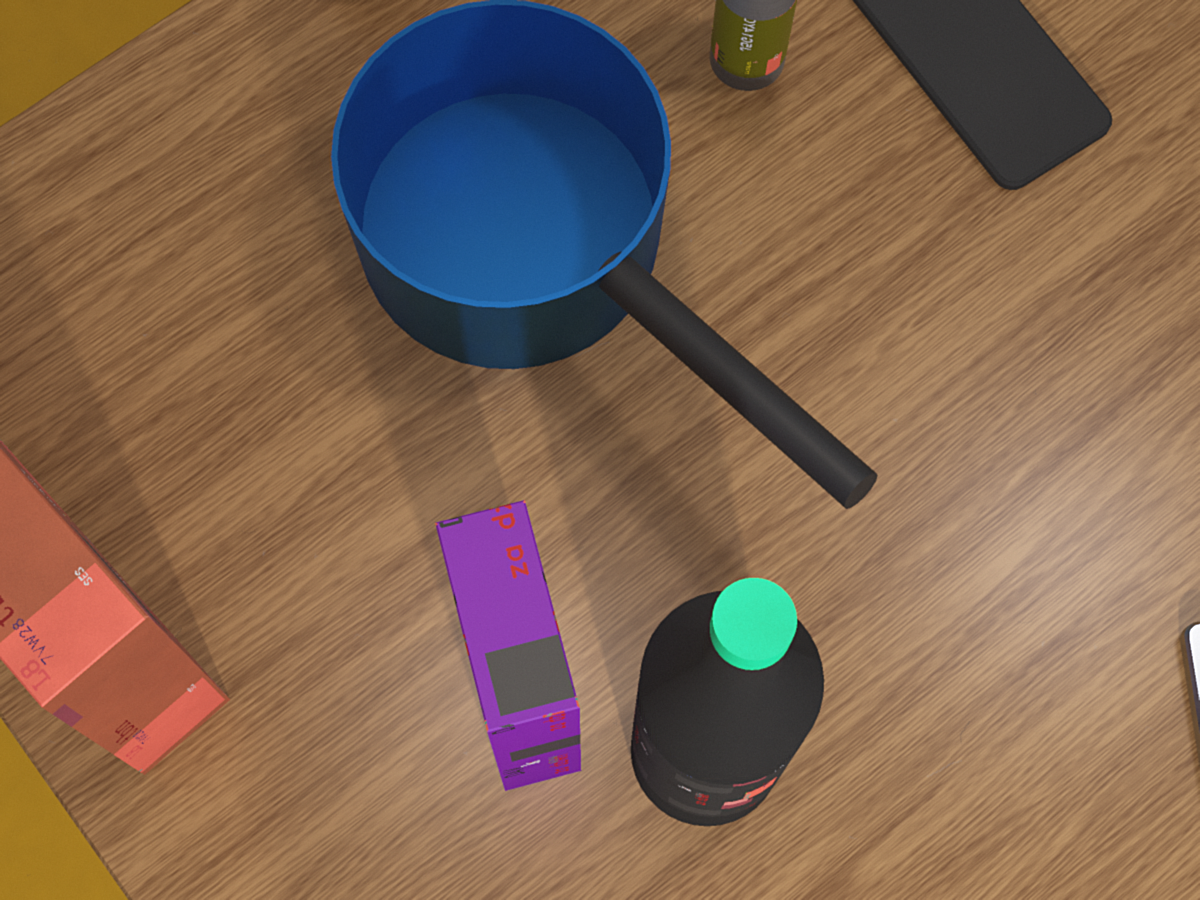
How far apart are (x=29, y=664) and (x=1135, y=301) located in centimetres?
60.7

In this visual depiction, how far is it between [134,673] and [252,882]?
166 millimetres

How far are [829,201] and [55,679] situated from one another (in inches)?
19.72

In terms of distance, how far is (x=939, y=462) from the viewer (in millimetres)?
1025

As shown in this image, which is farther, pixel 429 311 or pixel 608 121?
pixel 608 121

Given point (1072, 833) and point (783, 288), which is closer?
point (1072, 833)

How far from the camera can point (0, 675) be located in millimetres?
988

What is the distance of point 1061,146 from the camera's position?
3.516 ft

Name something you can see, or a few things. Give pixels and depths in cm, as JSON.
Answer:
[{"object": "pot", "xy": [534, 206], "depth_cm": 106.3}, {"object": "box", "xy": [513, 644], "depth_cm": 81.0}]

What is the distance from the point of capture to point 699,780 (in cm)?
82.5

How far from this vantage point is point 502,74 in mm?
1064

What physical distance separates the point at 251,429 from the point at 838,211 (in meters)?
0.339

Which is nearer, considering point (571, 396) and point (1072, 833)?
point (1072, 833)

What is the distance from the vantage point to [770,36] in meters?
1.035

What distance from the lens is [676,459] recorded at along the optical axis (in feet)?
3.361

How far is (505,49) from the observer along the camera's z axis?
1.039 meters

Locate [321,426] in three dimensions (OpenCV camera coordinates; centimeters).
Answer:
(-14.7, -1.2, 102.9)

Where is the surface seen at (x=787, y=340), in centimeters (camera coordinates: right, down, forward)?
(10.1, -5.9, 104.5)
